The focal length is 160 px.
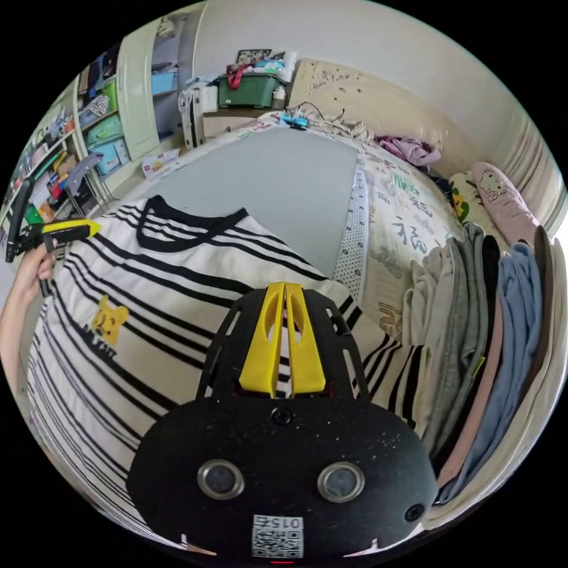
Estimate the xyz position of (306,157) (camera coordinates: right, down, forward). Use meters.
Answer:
(0.088, -0.476, 0.502)

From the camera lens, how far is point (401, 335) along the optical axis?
23.4cm

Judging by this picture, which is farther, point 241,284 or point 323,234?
point 323,234

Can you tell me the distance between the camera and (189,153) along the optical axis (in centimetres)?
49.5

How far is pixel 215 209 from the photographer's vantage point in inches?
11.72

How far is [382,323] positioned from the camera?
24.1cm

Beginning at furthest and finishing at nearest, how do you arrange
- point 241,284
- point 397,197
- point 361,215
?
point 397,197, point 361,215, point 241,284

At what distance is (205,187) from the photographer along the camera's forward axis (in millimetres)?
333

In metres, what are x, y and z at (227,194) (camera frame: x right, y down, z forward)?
(-0.123, -0.203, 0.325)

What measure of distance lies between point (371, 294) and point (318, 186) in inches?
12.47

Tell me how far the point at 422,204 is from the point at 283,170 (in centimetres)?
64.7

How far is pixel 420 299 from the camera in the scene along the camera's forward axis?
9.27 inches

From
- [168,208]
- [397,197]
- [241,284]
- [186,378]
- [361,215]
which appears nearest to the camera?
[186,378]

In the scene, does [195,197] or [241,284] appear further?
[195,197]

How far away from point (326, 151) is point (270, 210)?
1.849ft

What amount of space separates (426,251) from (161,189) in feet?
2.441

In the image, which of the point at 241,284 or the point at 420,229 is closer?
the point at 241,284

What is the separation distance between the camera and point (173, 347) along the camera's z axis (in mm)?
167

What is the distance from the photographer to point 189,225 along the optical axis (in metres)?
0.265

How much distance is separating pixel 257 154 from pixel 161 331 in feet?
1.912

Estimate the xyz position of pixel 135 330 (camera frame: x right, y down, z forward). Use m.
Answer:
(-0.195, 0.058, 0.164)

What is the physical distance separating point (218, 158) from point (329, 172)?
14.44 inches

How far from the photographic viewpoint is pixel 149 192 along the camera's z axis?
0.318m
